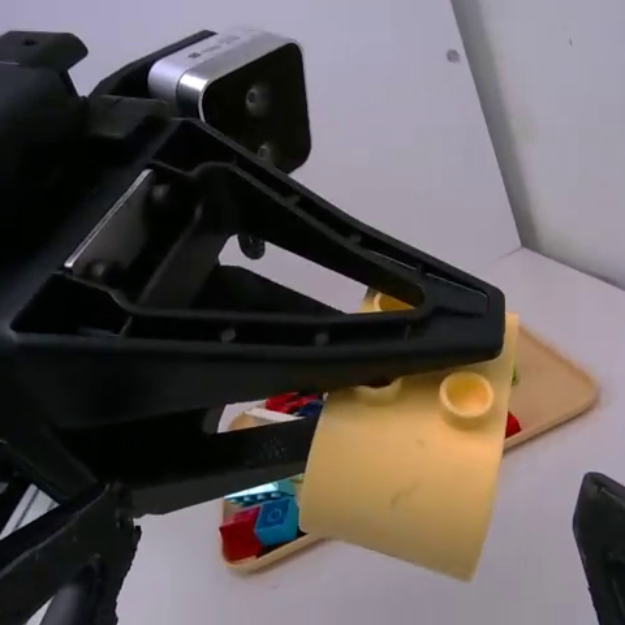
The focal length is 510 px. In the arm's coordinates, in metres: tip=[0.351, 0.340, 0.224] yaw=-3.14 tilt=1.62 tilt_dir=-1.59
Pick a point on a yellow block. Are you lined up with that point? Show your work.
Yellow block: pixel (412, 462)
Going straight down, the gripper lands at: (354, 505)
Gap right in the image ~ 0.013 m
Gap up in the image ~ -0.004 m
Image right, in the arm's axes = (cos(yaw), sin(yaw)) = (cos(-3.14), sin(-3.14)) = (-1.000, -0.002)
Image up, in the arm's axes = (-sin(yaw), cos(yaw)) = (0.002, -1.000)
Move = gap right * image right + gap up * image up = 0.013 * (-1.000, -0.002) + (-0.004) * (0.002, -1.000) = (-0.013, 0.004) m
Target = tip + move = (0.351, 0.340) + (-0.013, 0.004) = (0.338, 0.344) m
Length of the move = sqrt((-0.013)**2 + 0.004**2) = 0.014 m
Lined up (within 0.02 m)? 0.014 < 0.02, so yes
